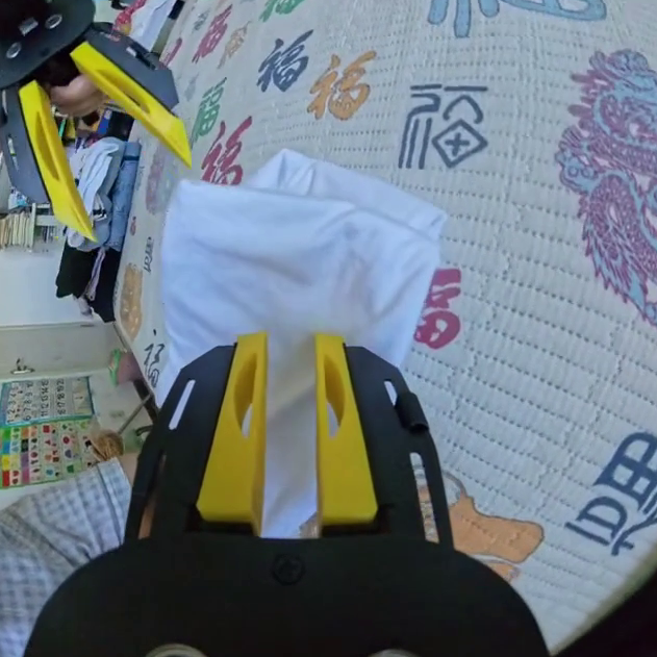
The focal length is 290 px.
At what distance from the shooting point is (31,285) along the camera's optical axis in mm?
1738

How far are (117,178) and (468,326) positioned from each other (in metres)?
0.768

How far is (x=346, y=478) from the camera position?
0.066 m

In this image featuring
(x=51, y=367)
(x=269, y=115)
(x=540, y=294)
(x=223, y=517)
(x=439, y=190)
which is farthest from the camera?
(x=51, y=367)

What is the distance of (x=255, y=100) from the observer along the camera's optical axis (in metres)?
0.248

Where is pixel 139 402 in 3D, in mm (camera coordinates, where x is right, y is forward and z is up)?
(-1291, 1695, -500)

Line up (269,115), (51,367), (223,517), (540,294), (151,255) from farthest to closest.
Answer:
1. (51,367)
2. (151,255)
3. (269,115)
4. (540,294)
5. (223,517)

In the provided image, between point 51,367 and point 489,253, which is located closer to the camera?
point 489,253

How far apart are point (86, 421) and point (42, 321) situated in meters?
1.508

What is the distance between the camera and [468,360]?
0.146m

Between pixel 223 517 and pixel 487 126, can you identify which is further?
pixel 487 126

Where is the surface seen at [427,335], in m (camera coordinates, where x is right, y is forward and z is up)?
(0.055, 0.160, -0.004)

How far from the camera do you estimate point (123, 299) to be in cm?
58.7

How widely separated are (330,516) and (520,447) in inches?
4.79

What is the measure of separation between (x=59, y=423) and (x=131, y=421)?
0.479 metres

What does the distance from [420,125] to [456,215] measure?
63mm

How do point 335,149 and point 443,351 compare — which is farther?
point 335,149

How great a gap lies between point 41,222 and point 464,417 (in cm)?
264.2

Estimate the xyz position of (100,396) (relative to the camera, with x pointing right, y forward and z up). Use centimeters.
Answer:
(-156.1, 159.1, -45.5)

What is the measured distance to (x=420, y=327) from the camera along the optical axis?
0.163 meters

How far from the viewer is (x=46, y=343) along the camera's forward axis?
1.796 metres

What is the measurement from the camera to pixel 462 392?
14.7 centimetres

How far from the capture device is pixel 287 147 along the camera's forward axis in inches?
8.74
